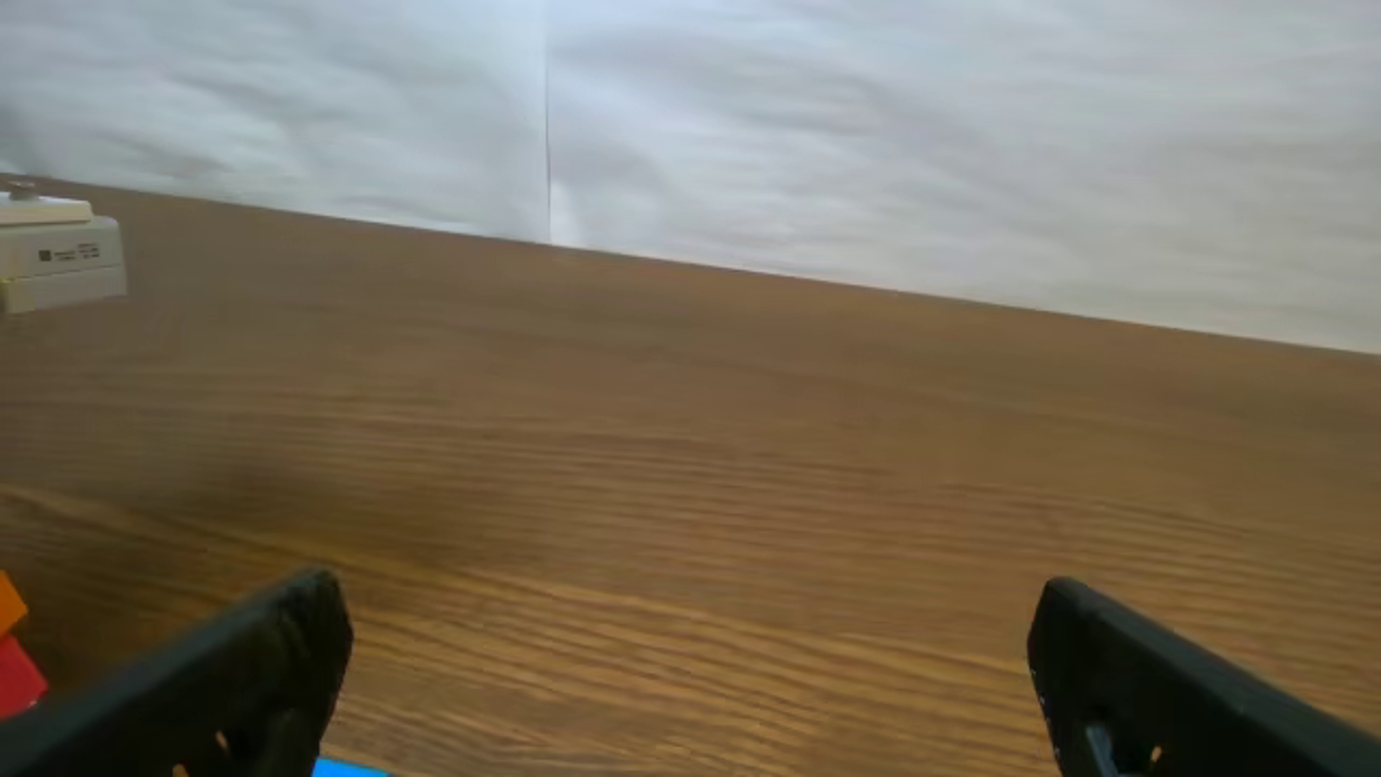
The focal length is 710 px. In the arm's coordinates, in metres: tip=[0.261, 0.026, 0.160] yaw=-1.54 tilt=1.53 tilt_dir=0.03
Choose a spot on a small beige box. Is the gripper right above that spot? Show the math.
Small beige box: at (61, 247)
Going straight down, the gripper lands: below the image
Error right in the image ≈ -0.186 m
Error up in the image ≈ 0.126 m
Image right, in the arm's axes = (cos(yaw), sin(yaw)) = (cos(-1.54), sin(-1.54)) = (0.031, -1.000)
Image up, in the arm's axes = (-sin(yaw), cos(yaw)) = (1.000, 0.031)
Move = error right × image right + error up × image up = -0.186 × (0.031, -1.000) + 0.126 × (1.000, 0.031) = (0.120, 0.190) m
New position = tip + move = (0.261, 0.026) + (0.120, 0.190) = (0.381, 0.216) m
Distance to move = √(0.120² + 0.190²) = 0.225 m
Lined up (within 0.02 m)? 0.225 ≥ 0.02, so no
